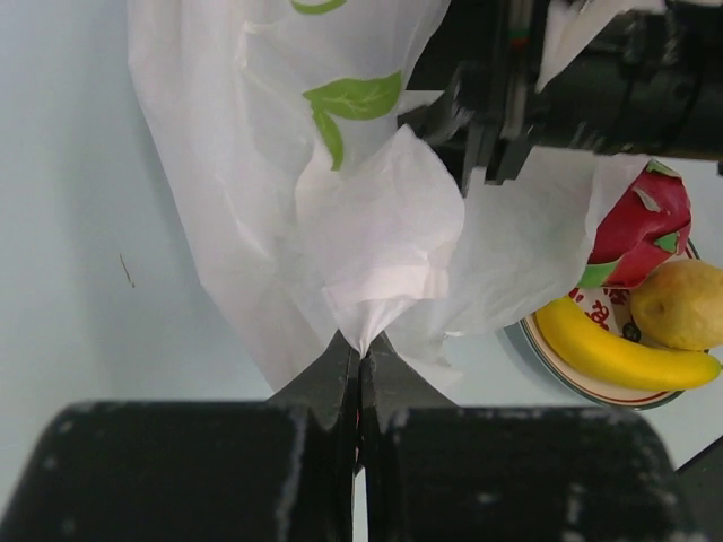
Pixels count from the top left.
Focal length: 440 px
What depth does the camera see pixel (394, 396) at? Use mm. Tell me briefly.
Pixel (394, 396) appears at a camera distance of 84 mm.

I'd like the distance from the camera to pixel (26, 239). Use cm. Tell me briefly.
The distance between the lens and pixel (26, 239) is 28.2 cm.

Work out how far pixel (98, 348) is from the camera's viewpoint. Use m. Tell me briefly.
Seen from the camera, pixel (98, 348) lies at a depth of 0.277 m.

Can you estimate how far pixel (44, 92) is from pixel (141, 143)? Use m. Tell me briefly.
Taking depth into account, pixel (141, 143) and pixel (44, 92) are 0.074 m apart.

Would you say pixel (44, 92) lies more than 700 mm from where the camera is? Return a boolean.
false

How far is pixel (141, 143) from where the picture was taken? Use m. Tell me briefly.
The range from the camera to pixel (141, 143) is 0.316 m.

